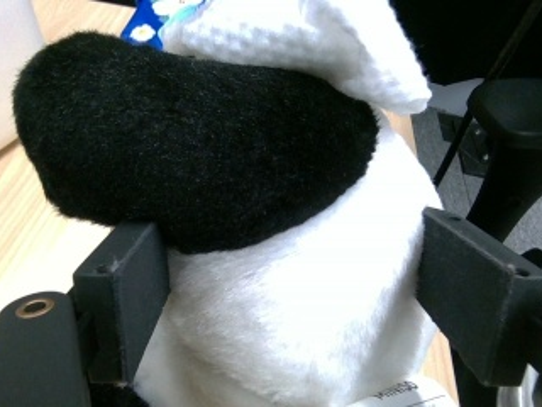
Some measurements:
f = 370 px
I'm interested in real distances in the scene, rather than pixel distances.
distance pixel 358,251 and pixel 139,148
5.6 cm
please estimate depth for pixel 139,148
7.5 cm
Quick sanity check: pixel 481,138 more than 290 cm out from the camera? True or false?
false
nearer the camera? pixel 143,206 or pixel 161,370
pixel 143,206
